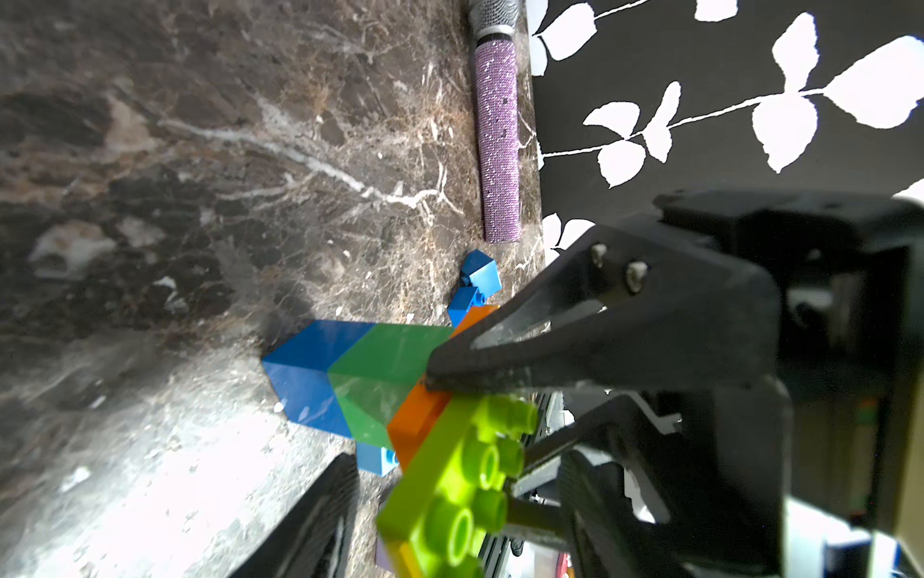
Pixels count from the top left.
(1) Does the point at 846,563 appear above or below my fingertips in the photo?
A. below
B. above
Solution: A.
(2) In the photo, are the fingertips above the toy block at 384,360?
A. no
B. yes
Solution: A.
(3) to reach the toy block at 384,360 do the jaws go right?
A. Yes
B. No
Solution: B.
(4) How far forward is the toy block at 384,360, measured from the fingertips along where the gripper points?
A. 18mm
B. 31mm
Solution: B.
